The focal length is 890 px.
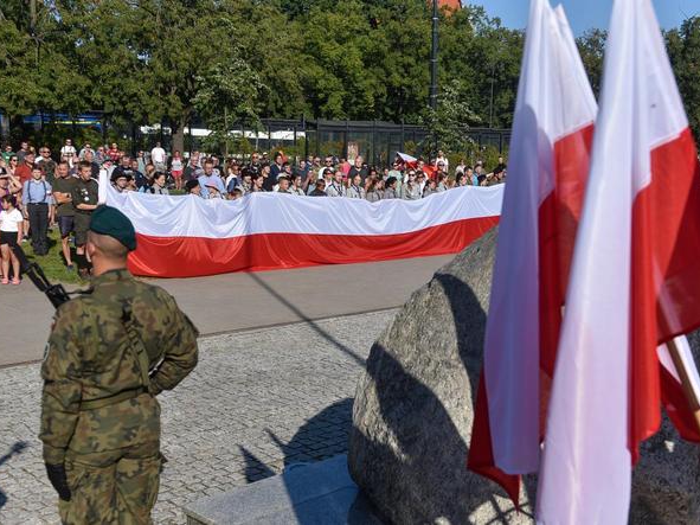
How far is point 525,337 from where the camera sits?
3001 mm

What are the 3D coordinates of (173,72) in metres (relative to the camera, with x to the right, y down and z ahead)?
(-7.64, -8.21, 38.28)

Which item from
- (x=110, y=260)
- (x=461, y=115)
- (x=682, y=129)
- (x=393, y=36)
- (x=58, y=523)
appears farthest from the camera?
(x=393, y=36)

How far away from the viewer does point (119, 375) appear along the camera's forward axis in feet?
13.3

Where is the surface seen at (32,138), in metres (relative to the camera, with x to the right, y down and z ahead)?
(-14.33, -5.61, 39.85)

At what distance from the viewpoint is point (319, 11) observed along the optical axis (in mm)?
59859

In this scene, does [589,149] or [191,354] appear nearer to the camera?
[589,149]

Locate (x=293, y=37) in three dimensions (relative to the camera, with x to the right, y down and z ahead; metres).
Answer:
(-2.92, -11.55, 45.45)

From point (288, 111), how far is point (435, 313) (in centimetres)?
4426

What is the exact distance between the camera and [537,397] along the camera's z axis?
9.89 ft

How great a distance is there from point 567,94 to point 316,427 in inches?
199

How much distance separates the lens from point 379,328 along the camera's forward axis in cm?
1175

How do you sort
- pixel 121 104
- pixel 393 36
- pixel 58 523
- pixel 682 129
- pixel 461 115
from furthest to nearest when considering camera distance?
pixel 393 36
pixel 121 104
pixel 461 115
pixel 58 523
pixel 682 129

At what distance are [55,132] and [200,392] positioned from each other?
35488mm

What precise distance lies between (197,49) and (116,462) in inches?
1411

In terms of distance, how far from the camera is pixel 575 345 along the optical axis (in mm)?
2639

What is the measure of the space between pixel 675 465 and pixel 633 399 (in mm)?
2026

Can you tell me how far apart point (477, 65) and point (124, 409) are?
68.1 m

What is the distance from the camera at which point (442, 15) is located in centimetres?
6293

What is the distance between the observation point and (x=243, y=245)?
614 inches

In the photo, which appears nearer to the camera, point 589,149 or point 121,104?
point 589,149

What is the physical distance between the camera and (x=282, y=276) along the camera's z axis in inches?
608

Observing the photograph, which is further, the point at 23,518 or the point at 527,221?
the point at 23,518
